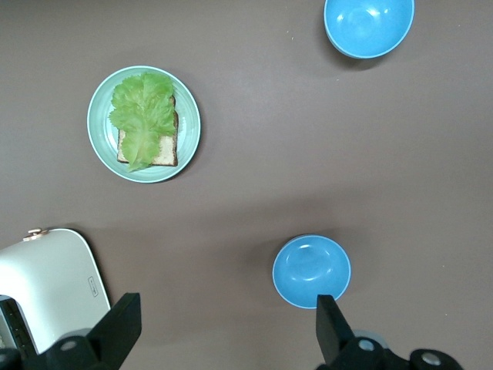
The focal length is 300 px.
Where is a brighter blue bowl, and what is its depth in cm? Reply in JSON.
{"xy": [365, 28], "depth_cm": 49.6}
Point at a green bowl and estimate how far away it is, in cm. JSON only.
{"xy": [103, 134], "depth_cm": 52.5}
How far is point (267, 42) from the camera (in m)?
0.51
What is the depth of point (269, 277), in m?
0.58
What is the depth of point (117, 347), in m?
0.12
